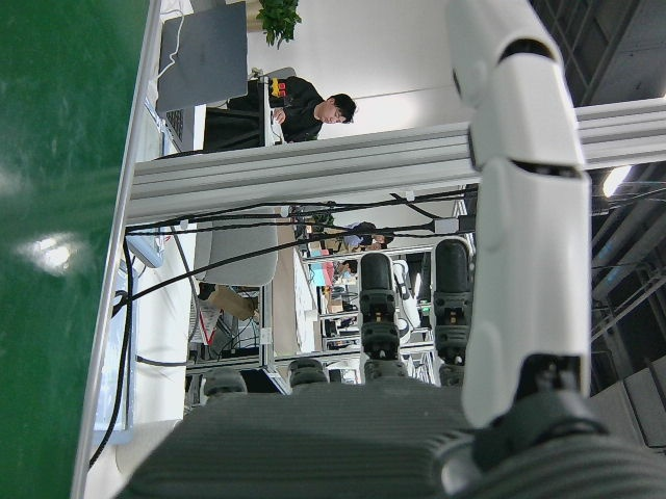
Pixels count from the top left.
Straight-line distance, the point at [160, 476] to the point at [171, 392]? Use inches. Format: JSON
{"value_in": 41.9}
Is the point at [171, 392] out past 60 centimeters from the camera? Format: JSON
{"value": true}
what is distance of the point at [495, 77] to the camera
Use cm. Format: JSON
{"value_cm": 8.7}
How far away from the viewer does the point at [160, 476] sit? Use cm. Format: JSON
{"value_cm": 7.1}
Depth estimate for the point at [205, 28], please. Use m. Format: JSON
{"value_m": 1.217}
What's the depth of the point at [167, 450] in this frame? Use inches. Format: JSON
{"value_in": 3.0}
